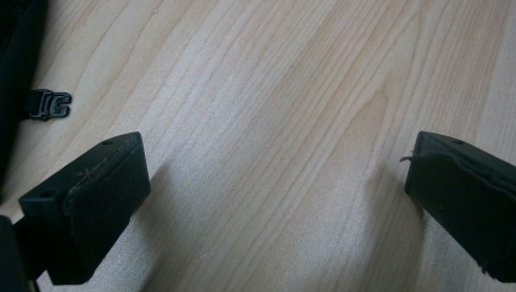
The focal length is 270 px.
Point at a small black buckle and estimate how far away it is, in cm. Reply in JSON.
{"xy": [49, 102], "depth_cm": 10.7}
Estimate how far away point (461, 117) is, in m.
0.107
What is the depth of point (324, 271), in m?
0.085
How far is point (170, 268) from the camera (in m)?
0.085
